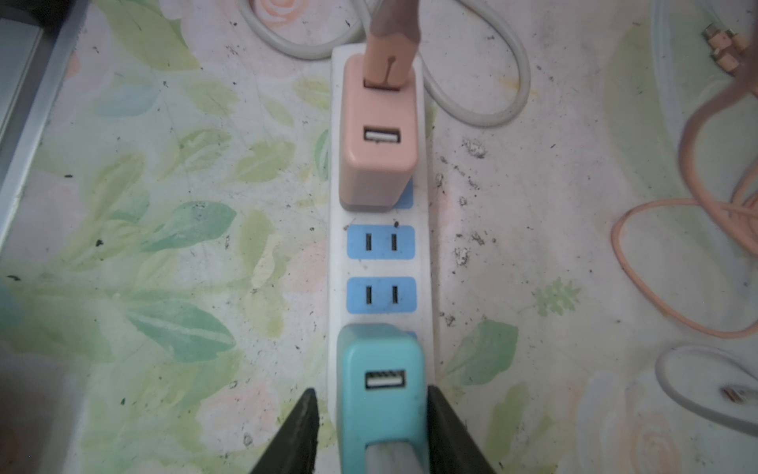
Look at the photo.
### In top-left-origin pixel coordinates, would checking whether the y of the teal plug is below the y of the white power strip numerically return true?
no

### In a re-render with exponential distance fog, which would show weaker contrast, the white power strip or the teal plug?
the white power strip

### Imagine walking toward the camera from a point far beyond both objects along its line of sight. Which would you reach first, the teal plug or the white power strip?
the white power strip

